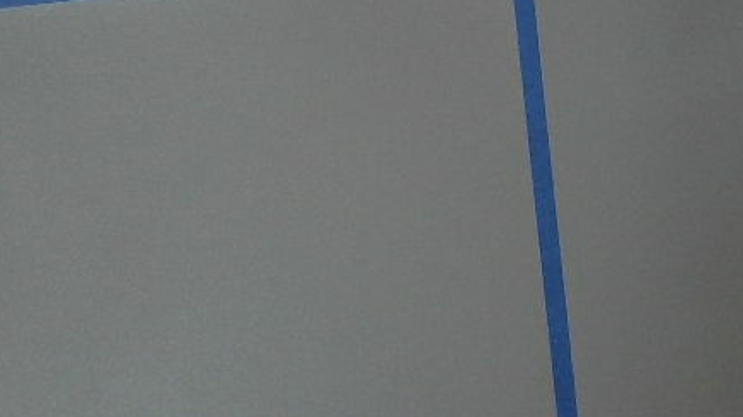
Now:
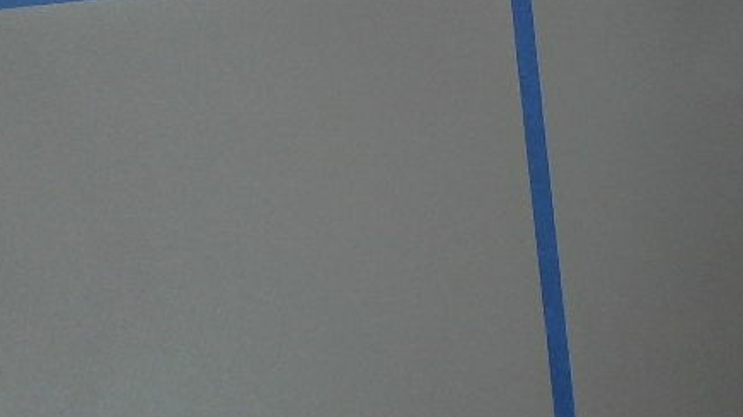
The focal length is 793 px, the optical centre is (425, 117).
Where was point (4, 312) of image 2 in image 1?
[6, 311]
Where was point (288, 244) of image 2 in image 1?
[290, 243]
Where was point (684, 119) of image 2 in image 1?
[686, 119]
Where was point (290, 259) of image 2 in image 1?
[292, 258]
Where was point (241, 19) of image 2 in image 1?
[243, 18]
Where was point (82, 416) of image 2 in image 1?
[84, 414]
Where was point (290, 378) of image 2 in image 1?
[292, 377]
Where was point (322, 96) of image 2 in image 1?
[325, 95]
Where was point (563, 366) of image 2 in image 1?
[565, 365]
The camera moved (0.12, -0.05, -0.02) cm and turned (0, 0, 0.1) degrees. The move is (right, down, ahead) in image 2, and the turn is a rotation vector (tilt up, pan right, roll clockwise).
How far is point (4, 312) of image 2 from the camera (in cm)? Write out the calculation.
Same point in image 1: (6, 311)
Lens distortion: small
Without the rotation = (6, 311) rotated by (0, 0, -0.1) degrees = (6, 312)
Parallax in x = 6 − 4 = 2 px, too small to triangulate
Depth ≈ 39.1 cm
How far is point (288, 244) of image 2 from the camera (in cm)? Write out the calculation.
Same point in image 1: (290, 243)
Lens distortion: small
Without the rotation = (290, 243) rotated by (0, 0, -0.1) degrees = (290, 243)
Parallax in x = 290 − 288 = 2 px, too small to triangulate
Depth ≈ 38.9 cm
